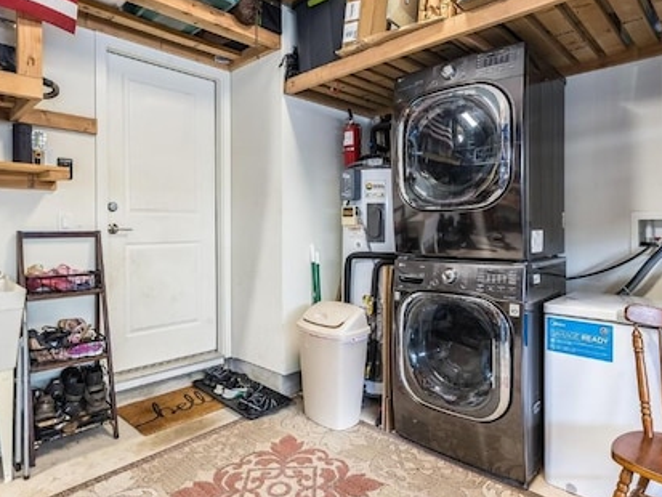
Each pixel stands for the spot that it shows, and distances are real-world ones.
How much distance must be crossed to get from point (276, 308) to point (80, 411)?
1171 millimetres

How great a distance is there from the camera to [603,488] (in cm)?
180

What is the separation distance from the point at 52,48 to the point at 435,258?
239 cm

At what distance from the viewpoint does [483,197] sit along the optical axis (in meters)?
1.93

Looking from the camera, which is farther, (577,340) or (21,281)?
(21,281)

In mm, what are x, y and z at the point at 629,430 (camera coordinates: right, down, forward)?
(1139, 687, 1721)

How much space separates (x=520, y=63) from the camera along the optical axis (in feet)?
5.86

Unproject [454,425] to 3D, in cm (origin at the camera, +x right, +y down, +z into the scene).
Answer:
(57, 81, 207)

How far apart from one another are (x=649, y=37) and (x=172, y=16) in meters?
2.42

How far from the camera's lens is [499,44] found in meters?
1.97

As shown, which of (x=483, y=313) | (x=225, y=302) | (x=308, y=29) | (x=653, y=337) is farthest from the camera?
(x=225, y=302)

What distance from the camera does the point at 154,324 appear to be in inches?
112

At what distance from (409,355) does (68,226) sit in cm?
203

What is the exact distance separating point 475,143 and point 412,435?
4.82 feet

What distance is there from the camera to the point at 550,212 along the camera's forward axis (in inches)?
83.1

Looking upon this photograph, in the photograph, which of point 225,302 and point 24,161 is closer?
point 24,161

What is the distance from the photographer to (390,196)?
2608 mm

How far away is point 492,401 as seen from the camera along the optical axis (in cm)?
193

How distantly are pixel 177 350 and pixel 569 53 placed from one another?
294cm

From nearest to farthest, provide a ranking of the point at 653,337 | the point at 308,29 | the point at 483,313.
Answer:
the point at 653,337, the point at 483,313, the point at 308,29

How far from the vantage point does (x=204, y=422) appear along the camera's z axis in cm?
246

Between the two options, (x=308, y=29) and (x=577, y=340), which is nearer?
(x=577, y=340)

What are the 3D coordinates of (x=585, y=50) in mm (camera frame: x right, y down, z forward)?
(1268, -992, 2090)
